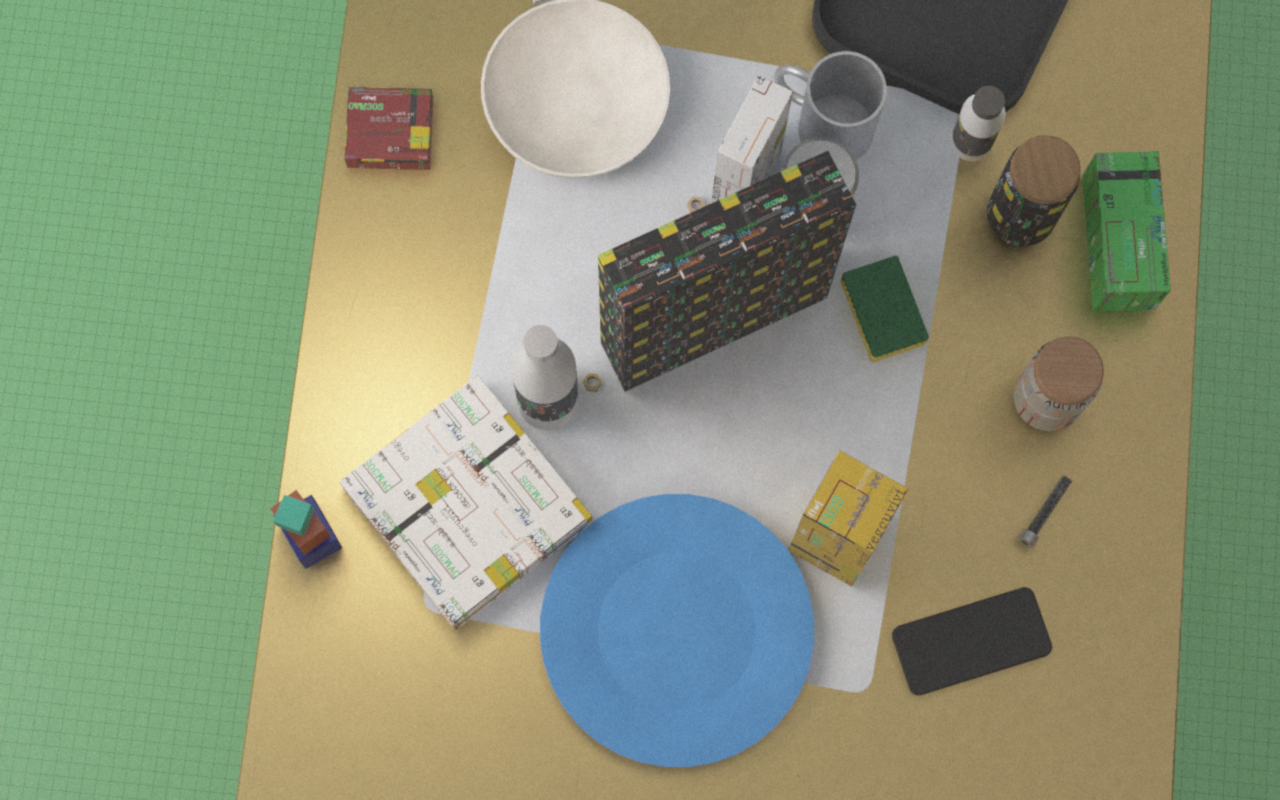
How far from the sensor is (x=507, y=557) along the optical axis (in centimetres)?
225.5

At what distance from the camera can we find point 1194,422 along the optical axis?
9.980ft

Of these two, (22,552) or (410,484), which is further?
(22,552)

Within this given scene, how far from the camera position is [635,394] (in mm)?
2330

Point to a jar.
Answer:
(1058, 383)

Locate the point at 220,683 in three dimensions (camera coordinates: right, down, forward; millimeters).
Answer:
(-522, 353, 2955)

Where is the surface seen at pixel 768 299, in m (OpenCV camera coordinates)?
(0.121, -0.095, 2.242)

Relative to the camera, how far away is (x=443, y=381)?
2.33 m

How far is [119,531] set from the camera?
299.8 centimetres

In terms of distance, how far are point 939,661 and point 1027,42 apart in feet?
2.10

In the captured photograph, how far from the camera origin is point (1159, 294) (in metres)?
2.30

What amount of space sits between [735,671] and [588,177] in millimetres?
503

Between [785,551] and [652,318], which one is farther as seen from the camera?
[785,551]

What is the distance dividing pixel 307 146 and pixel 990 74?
1065 mm

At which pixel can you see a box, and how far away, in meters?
[389,128], 2.362 meters

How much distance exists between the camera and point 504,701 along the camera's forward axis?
89.00 inches

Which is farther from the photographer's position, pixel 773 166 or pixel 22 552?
pixel 22 552

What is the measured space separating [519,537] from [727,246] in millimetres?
387

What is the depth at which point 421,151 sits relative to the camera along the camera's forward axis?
235.7cm
